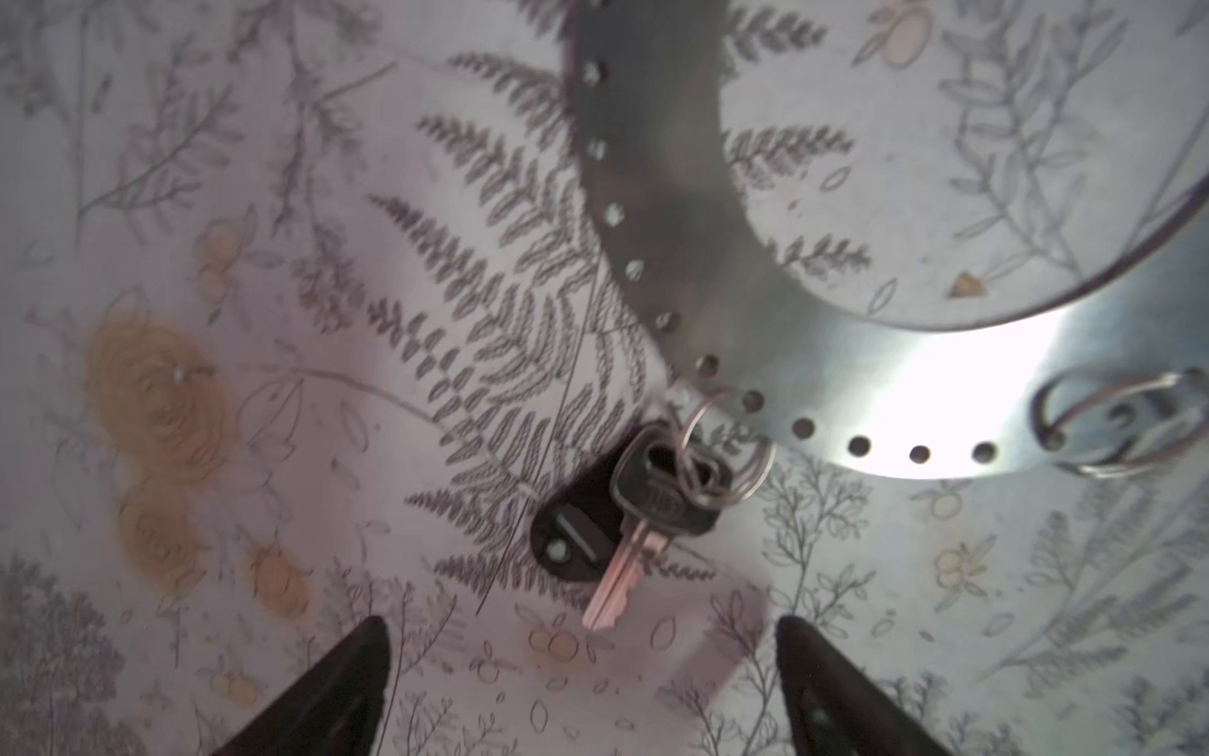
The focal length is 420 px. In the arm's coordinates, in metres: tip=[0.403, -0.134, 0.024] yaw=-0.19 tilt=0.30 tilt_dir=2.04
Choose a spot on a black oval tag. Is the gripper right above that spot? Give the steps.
Black oval tag: pixel (572, 530)
Where the gripper would land: (593, 598)
Error right in the picture ~ -0.005 m
Error up in the picture ~ 0.017 m
Picture right, in the arm's axes = (cos(yaw), sin(yaw)) = (cos(-0.19), sin(-0.19)) = (0.982, -0.189)
Picture up, in the arm's axes = (-sin(yaw), cos(yaw)) = (0.189, 0.982)
Move = error right * picture right + error up * picture up = -0.005 * (0.982, -0.189) + 0.017 * (0.189, 0.982) = (-0.002, 0.018) m
New position = tip + move = (0.403, -0.134) + (-0.002, 0.018) = (0.401, -0.116) m
Length of the move = sqrt((-0.002)**2 + 0.018**2) = 0.018 m
Lined up (within 0.02 m)? 0.018 < 0.02, so yes
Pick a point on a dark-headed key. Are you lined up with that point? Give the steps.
Dark-headed key: pixel (660, 504)
Where the gripper would land: (593, 598)
Error right in the picture ~ 0.015 m
Error up in the picture ~ 0.027 m
Picture right, in the arm's axes = (cos(yaw), sin(yaw)) = (cos(-0.19), sin(-0.19)) = (0.982, -0.189)
Picture up, in the arm's axes = (-sin(yaw), cos(yaw)) = (0.189, 0.982)
Move = error right * picture right + error up * picture up = 0.015 * (0.982, -0.189) + 0.027 * (0.189, 0.982) = (0.020, 0.024) m
New position = tip + move = (0.403, -0.134) + (0.020, 0.024) = (0.423, -0.110) m
Length of the move = sqrt(0.020**2 + 0.024**2) = 0.031 m
Lined up (within 0.02 m)? 0.031 >= 0.02, so no
